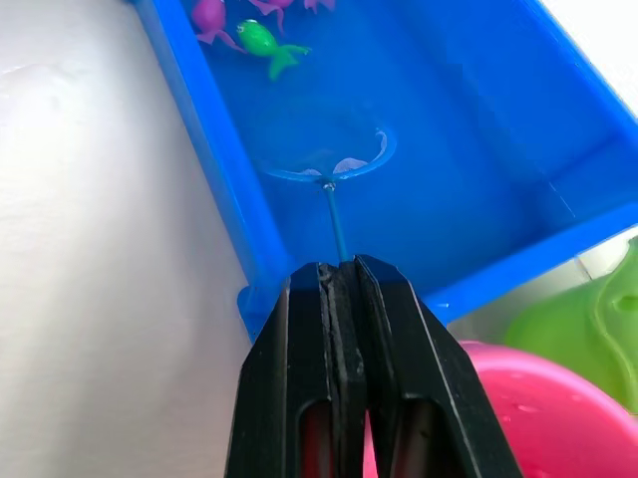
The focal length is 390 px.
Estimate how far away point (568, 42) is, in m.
0.189
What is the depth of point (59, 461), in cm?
14.0
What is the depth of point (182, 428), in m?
0.154
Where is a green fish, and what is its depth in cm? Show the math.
Position in the image: (255, 37)
Opposite edges: (254, 20), (290, 65)
Span in the image = √((290 - 254)² + (65 - 20)²) = 58 px
True span ≈ 2.9 cm
Distance = focal length · true span / span in the image = 390 · 2.9 / 58 = 19.5 cm
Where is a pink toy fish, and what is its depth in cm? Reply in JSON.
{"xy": [215, 19], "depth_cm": 21.0}
